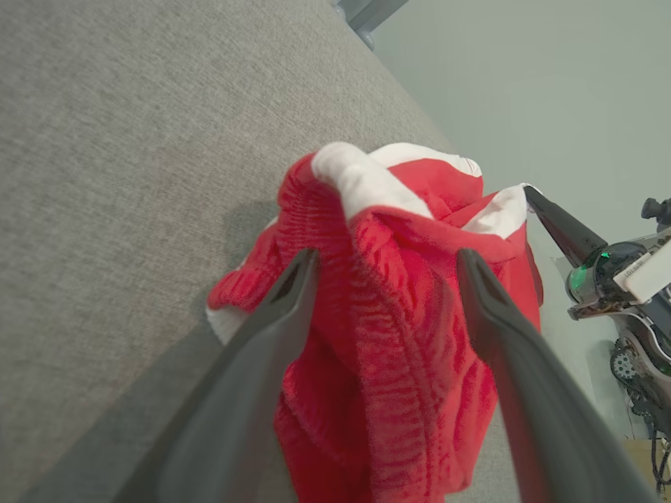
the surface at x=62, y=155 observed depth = 99 millimeters
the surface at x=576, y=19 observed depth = 466 millimeters
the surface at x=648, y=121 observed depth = 582 millimeters
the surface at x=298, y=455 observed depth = 116 millimeters
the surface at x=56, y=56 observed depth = 103 millimeters
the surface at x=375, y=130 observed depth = 219 millimeters
